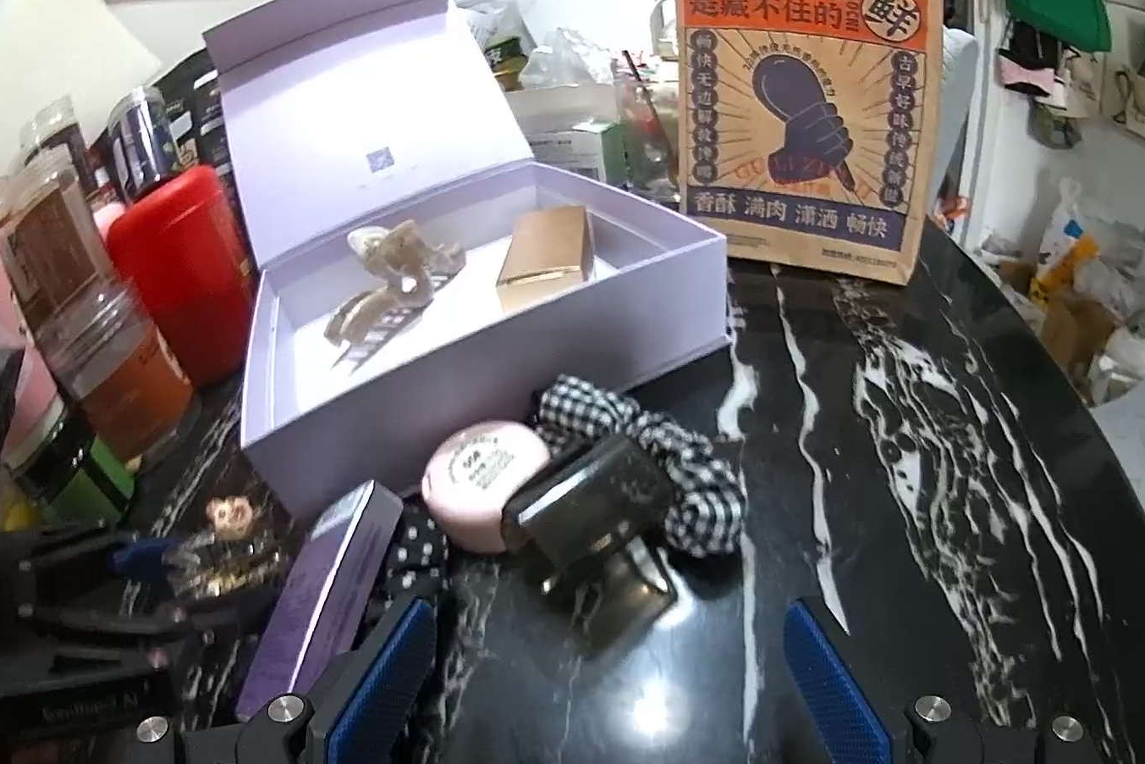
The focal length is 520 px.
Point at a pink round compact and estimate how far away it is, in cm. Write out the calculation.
Pixel: (476, 471)
Opposite edges: (450, 540), (508, 422)
Apparent span = sqrt((508 - 450)^2 + (540 - 422)^2) = 131 px
Real span ≈ 5.0 cm
Depth = focal length * real span / apparent span = 520 * 5.0 / 131 = 19.8 cm
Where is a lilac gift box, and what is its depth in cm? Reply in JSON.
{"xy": [364, 104], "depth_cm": 30.8}
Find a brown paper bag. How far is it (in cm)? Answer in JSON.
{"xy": [773, 28], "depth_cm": 20.4}
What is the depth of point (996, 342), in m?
0.241
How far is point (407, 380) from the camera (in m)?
0.181
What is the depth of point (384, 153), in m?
0.317
